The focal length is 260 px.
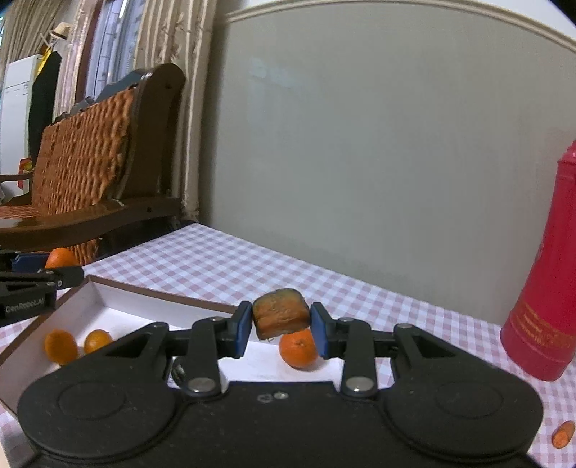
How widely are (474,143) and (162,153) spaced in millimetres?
651

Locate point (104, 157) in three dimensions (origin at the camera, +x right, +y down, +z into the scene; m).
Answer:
(-0.436, -0.212, 0.529)

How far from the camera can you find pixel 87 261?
56.0 centimetres

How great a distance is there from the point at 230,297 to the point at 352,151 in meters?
0.32

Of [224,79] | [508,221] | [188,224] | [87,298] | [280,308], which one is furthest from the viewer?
[188,224]

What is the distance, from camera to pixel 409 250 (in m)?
0.43

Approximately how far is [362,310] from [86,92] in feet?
6.68

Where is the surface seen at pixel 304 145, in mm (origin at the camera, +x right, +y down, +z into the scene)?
(44, -190, 492)

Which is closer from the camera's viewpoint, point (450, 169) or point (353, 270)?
point (450, 169)

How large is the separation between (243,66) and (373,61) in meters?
0.30

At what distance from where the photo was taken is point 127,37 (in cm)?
93.9

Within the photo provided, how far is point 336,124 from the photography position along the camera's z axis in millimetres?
446

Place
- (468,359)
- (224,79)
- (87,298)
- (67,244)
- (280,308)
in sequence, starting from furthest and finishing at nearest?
1. (224,79)
2. (67,244)
3. (87,298)
4. (280,308)
5. (468,359)

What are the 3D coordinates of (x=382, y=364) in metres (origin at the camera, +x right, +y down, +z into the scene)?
(0.108, 0.131, 0.255)

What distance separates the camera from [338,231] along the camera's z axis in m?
0.50

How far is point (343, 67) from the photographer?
0.40 metres

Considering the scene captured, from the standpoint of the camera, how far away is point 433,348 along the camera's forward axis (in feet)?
0.24

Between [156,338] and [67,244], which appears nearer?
[156,338]

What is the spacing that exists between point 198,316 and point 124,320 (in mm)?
103

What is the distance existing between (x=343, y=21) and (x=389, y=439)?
57.6 cm

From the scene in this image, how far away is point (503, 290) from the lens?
13.61 inches

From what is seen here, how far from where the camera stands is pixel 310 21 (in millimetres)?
402
